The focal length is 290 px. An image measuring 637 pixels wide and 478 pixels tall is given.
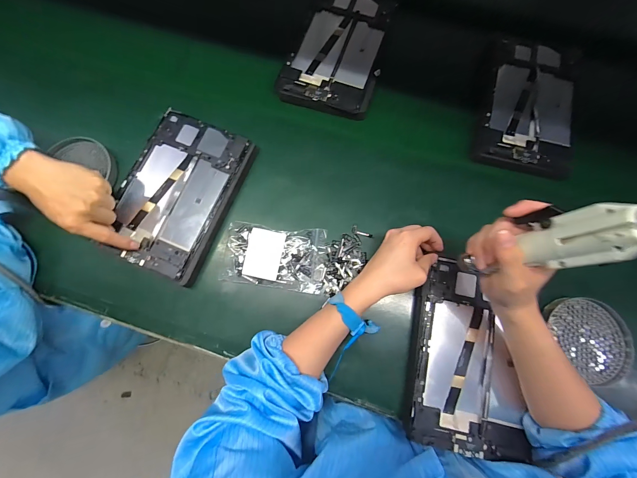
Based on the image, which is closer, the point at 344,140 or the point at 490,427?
the point at 490,427

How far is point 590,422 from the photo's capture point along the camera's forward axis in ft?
0.987

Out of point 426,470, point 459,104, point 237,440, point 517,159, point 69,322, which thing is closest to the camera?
point 426,470

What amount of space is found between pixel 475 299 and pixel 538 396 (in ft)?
0.406

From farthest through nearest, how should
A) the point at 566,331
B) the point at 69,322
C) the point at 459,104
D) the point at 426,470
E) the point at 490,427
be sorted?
the point at 69,322, the point at 459,104, the point at 566,331, the point at 490,427, the point at 426,470

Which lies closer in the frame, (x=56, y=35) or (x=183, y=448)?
(x=183, y=448)

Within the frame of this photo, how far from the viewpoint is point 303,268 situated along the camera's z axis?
42.7 centimetres

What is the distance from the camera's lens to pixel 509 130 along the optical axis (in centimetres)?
46.7

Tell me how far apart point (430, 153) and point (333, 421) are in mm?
442

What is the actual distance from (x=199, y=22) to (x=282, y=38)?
0.789 ft

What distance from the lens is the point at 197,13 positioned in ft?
2.684

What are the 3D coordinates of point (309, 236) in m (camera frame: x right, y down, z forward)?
(-0.013, -0.004, 0.422)

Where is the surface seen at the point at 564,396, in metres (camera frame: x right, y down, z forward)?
(0.267, 0.171, 0.311)

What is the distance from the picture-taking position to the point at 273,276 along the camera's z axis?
41.6 centimetres

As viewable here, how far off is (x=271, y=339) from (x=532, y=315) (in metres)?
0.303

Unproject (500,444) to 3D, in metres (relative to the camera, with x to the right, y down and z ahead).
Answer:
(0.224, 0.252, 0.353)

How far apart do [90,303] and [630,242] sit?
60.8 centimetres

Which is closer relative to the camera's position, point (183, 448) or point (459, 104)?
point (183, 448)

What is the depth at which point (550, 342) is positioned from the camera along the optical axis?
30.5 centimetres

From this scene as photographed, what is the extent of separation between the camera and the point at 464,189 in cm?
45.2

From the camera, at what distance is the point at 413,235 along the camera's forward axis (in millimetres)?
366

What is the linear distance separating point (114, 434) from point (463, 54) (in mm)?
1550

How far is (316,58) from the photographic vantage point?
500 millimetres
